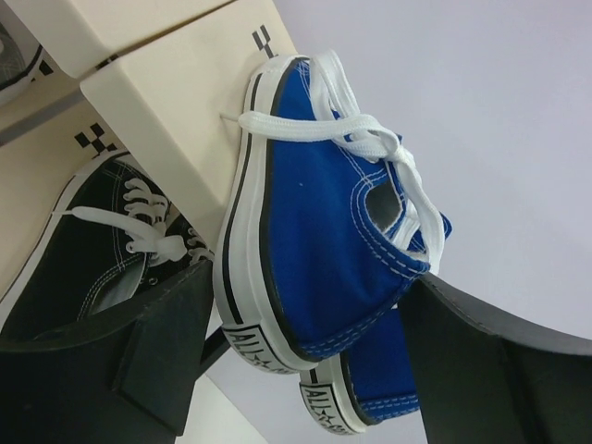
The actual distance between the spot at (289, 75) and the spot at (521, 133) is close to 11 in.
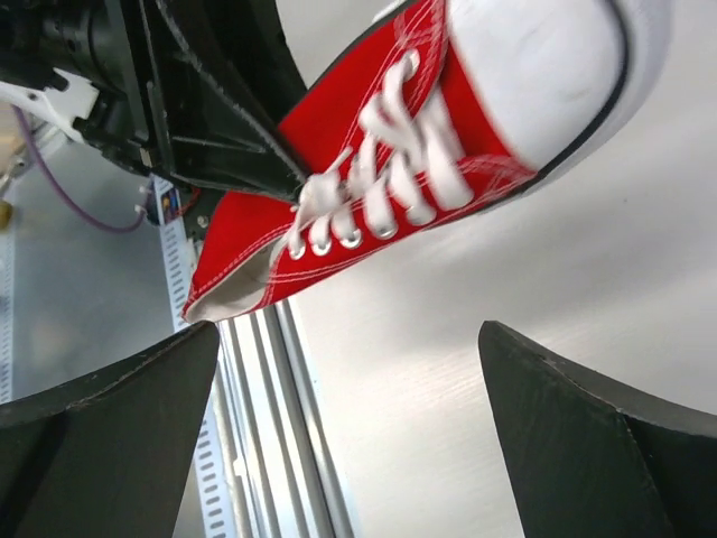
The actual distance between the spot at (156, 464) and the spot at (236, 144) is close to 6 in.
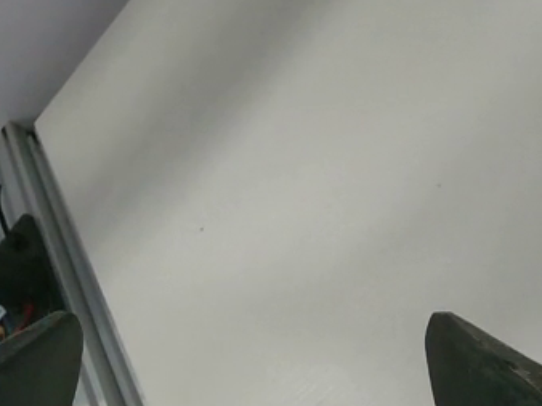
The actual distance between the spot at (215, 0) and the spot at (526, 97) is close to 15 in.
